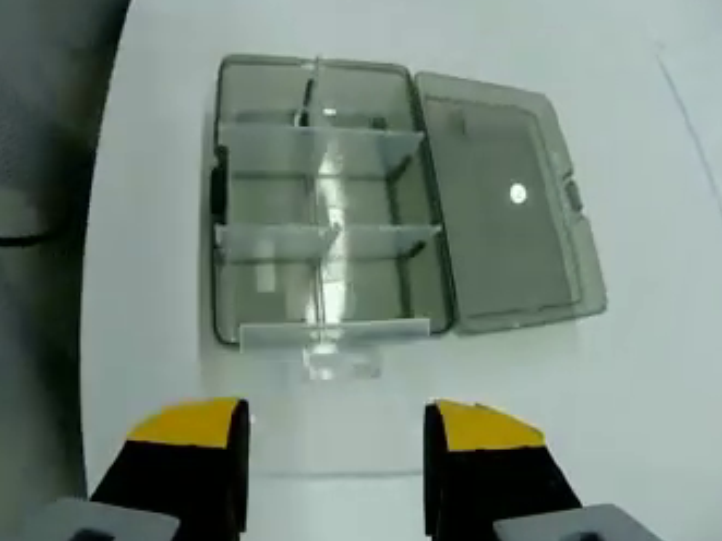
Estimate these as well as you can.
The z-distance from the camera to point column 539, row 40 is 370mm.
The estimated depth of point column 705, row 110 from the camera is 426mm.
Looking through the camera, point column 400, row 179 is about 274mm away.
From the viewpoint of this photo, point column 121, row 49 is 265mm away.
